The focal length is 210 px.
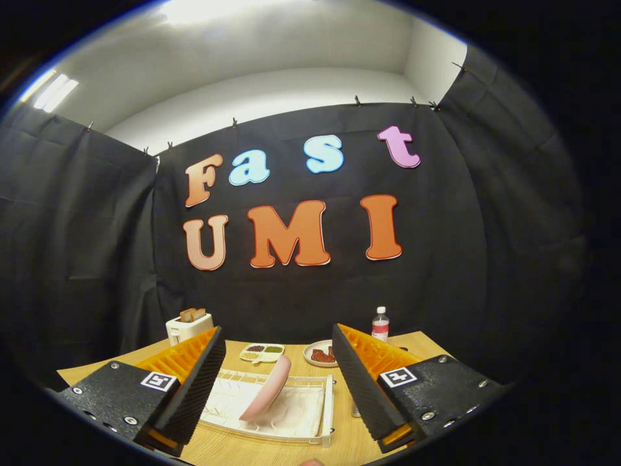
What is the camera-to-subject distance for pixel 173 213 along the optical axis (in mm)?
991

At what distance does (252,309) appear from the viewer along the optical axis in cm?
83.4

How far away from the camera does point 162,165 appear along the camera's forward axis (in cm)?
107.0

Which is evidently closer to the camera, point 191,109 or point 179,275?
point 179,275

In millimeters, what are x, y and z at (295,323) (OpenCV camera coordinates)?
(-51, 428, 798)

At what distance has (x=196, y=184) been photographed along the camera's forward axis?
100.7cm

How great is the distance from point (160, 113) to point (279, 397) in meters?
2.632

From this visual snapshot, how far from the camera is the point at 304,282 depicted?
2.714 ft

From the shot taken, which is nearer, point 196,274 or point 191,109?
point 196,274

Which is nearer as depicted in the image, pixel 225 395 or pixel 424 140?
pixel 225 395

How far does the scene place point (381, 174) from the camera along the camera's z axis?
2.847 feet

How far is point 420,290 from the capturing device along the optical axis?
759mm

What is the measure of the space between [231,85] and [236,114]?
61.7 cm

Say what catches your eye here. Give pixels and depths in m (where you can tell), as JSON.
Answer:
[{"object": "wooden table", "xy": [425, 343], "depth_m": 0.571}, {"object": "small divided dish", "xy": [262, 352], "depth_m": 0.621}, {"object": "white wire dish rack", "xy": [302, 435]}, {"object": "pink plate", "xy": [265, 390]}, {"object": "white toaster", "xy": [187, 327], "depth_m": 0.538}, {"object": "white cap", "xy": [381, 310], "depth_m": 0.628}]

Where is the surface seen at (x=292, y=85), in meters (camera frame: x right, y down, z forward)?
(-0.075, -1.383, 1.326)

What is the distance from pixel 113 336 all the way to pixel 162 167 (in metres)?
1.194

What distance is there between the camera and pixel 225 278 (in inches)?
34.58

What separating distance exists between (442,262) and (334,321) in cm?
52.9
